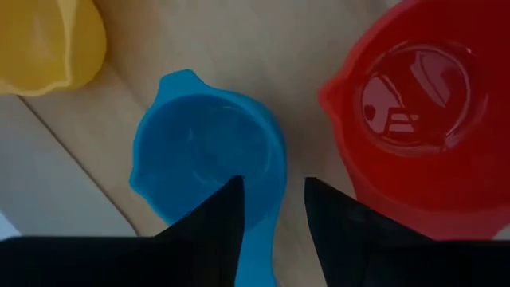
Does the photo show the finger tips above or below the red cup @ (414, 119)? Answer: In the photo, the finger tips are below the red cup @ (414, 119).
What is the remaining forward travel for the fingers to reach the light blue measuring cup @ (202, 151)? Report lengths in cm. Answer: It's 3.4 cm.
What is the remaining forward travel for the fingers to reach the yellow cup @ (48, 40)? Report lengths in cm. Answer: It's 6.5 cm.
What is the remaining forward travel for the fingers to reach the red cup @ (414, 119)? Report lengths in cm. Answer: It's 1.5 cm.
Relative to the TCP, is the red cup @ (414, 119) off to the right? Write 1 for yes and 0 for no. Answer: 1
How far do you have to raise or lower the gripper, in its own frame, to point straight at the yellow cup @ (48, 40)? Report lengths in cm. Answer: Go 6.3 cm up.
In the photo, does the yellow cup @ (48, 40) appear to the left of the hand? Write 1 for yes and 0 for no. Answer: 1
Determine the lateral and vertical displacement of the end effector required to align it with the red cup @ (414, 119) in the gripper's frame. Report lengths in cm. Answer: You'd move 6.0 cm right and 2.7 cm up.
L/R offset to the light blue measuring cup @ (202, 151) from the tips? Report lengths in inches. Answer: Around 1.6 in left.
